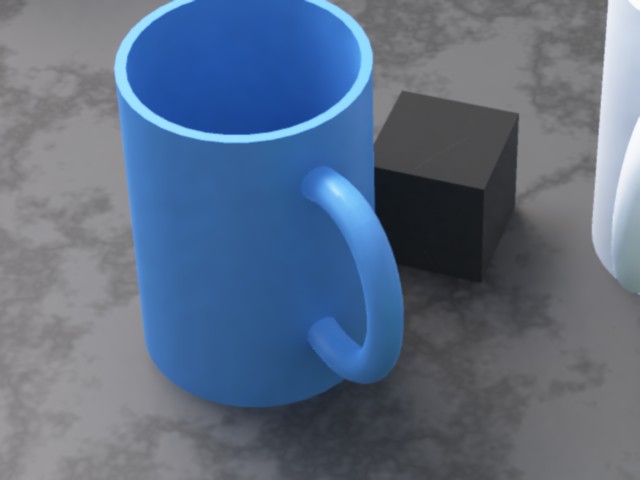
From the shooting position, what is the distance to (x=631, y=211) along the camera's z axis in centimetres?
60.2

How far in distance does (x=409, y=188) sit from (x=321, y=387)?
6.7 centimetres

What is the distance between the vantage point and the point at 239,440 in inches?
24.86

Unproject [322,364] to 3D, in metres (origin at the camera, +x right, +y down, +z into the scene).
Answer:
(0.001, 0.036, 0.637)

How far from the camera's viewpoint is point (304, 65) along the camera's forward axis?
0.64 metres

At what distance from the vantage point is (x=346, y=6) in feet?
2.58

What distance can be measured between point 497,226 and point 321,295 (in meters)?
0.09

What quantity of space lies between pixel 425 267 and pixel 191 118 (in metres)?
0.09

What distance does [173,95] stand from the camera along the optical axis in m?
0.64

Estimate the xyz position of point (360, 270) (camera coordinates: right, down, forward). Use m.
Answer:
(0.011, 0.008, 0.578)

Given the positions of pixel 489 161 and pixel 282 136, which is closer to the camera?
pixel 282 136

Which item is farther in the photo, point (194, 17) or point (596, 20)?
point (596, 20)

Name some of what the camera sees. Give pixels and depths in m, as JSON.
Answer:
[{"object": "cube", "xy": [445, 183], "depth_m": 0.656}]

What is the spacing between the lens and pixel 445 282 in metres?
0.68

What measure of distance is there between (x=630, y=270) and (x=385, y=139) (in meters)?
0.09

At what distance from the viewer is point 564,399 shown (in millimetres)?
640

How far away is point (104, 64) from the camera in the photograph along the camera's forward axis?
2.511 ft

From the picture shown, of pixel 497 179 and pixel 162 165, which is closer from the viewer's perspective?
pixel 162 165
